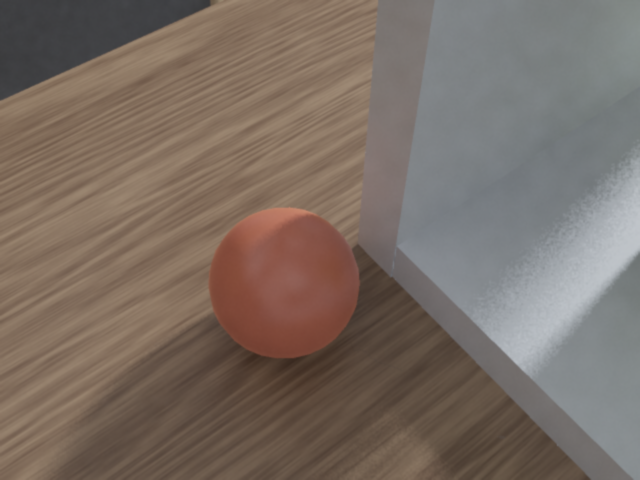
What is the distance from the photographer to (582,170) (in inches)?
8.81

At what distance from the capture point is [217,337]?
0.207 meters

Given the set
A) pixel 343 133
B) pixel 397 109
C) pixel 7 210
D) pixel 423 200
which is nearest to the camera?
pixel 397 109

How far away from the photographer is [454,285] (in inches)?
7.84

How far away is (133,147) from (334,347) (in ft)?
0.333

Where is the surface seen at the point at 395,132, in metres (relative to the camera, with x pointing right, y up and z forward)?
(0.018, 0.026, 0.176)

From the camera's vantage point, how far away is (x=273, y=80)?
269 millimetres

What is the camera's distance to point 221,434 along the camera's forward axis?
0.190 metres

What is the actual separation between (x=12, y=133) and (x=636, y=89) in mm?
213

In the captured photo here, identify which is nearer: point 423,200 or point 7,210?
point 423,200

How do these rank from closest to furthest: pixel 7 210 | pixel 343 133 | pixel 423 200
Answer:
1. pixel 423 200
2. pixel 7 210
3. pixel 343 133

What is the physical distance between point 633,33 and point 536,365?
0.102 meters

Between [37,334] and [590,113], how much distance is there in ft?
0.595

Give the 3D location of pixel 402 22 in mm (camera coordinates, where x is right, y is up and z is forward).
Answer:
(17, 45, 152)

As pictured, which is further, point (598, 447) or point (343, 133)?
point (343, 133)

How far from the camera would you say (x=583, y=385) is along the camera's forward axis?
0.598 feet

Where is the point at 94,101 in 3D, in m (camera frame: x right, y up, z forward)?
(-0.081, 0.050, 0.262)

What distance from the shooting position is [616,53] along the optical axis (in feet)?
0.702

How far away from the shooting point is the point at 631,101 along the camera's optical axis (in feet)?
0.793

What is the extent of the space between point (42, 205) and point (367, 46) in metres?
0.133

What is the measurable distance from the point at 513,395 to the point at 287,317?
67 millimetres

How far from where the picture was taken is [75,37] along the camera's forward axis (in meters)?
1.596
